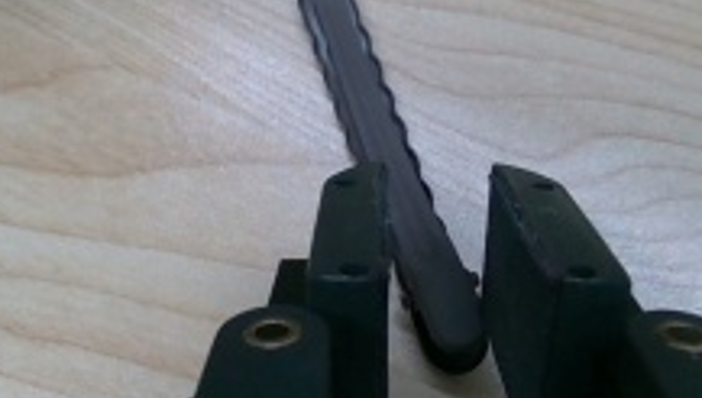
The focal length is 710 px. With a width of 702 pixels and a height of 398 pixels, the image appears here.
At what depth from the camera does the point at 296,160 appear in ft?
0.438

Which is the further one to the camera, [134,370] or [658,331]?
[134,370]

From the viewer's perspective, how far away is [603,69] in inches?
5.35

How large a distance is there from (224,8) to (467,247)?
0.071 m

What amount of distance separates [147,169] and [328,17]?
0.046 m

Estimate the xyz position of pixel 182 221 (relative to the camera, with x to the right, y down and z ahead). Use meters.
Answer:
(-0.031, 0.004, 0.131)

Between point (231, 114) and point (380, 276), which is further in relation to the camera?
point (231, 114)

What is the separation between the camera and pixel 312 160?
13.3cm

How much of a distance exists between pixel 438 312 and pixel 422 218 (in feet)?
0.052

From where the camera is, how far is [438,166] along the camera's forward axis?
5.16 inches

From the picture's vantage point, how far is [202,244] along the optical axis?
5.07 inches

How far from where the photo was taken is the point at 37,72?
144 millimetres

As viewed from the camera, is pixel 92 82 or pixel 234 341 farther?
pixel 92 82

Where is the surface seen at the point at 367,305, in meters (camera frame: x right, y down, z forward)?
(0.002, 0.011, 0.074)

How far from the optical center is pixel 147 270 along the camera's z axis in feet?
0.419

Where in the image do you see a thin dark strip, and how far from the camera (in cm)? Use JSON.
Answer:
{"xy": [363, 105], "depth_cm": 13.2}

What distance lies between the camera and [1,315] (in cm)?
12.7

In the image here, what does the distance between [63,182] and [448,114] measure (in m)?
0.074
